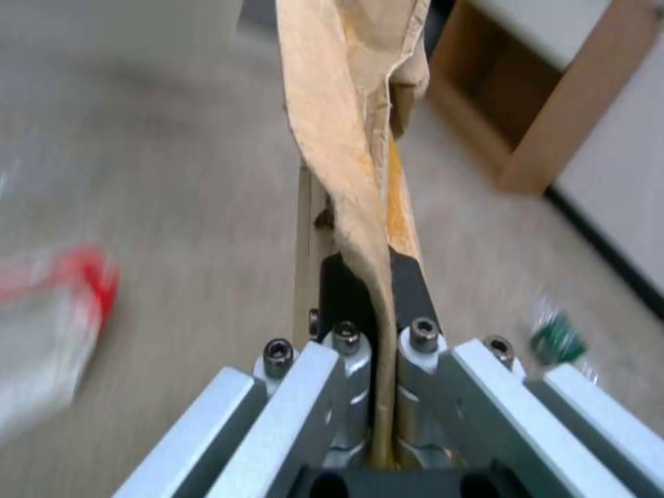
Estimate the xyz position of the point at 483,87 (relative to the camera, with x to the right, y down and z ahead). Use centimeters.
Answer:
(53.1, -43.1, 117.8)

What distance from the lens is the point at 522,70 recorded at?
107.7 centimetres

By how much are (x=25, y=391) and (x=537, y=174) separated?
1174mm

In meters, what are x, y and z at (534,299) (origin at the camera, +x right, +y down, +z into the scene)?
(0.377, 0.070, 0.623)

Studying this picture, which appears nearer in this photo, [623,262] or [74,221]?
[74,221]

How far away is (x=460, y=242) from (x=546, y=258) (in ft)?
0.94

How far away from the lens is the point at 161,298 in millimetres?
307

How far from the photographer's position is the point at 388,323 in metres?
0.10

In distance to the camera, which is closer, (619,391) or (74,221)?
(74,221)

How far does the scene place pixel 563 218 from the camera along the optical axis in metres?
0.98

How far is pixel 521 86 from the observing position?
1.08m

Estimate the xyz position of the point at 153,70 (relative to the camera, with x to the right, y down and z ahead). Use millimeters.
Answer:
(-271, -204, 504)

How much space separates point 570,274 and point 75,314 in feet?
2.97

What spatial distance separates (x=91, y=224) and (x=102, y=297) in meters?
0.09

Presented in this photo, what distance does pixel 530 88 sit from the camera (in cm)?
105.6

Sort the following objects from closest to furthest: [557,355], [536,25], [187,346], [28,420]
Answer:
[28,420], [187,346], [557,355], [536,25]

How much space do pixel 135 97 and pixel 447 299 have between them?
48.7cm

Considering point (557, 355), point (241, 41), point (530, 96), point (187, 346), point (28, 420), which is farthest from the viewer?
point (530, 96)

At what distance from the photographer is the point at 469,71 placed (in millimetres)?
1163

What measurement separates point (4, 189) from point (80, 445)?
202mm

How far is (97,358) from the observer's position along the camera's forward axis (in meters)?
0.26

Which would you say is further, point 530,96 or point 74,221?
point 530,96

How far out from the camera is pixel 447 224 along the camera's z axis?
2.098 ft
